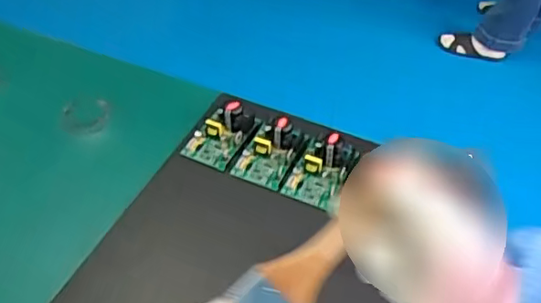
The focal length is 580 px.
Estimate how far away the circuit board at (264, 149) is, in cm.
78.1
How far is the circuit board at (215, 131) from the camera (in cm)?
80.2
